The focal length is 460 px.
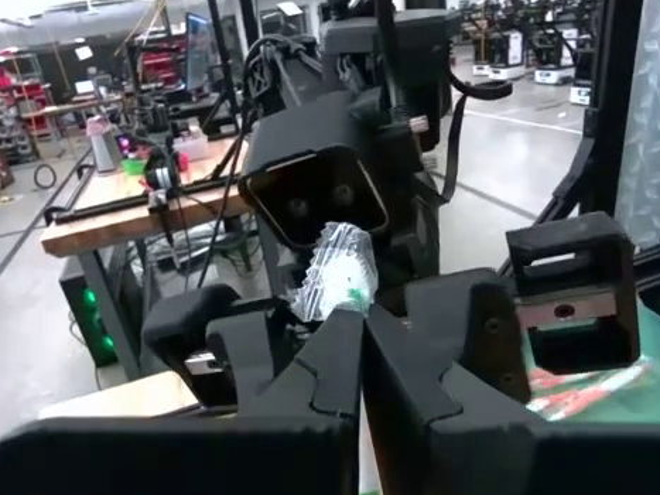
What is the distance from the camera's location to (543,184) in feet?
11.324

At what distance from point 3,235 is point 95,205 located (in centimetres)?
332.9

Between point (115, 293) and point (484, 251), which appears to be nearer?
point (115, 293)

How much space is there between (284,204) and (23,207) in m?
5.485

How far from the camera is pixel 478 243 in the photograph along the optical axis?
2777mm

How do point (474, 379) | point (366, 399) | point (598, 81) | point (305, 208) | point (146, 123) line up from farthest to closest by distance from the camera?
point (146, 123) > point (598, 81) > point (305, 208) > point (366, 399) > point (474, 379)

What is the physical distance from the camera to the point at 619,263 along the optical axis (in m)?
0.157

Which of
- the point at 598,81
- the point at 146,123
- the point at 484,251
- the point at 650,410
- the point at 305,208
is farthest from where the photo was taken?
the point at 484,251

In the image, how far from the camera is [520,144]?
4350 mm

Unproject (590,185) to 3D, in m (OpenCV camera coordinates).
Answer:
(0.324, -0.077, 0.574)

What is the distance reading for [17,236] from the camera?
398.3cm

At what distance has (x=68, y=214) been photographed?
1.467 m

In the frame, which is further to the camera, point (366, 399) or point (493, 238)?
point (493, 238)

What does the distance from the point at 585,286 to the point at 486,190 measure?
11.587ft

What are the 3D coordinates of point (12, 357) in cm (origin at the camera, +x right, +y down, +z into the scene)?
(-163.5, 56.3, 228.9)

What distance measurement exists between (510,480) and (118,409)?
2.212 ft

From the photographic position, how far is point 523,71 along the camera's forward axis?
5.497 m

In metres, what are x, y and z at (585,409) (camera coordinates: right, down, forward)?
(0.274, 0.173, 0.490)

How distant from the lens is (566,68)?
5.377 metres

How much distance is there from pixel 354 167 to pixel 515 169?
3.982m

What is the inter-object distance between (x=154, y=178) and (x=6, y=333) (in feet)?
5.954

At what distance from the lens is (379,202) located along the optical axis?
17.9cm

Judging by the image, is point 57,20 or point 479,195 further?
point 57,20
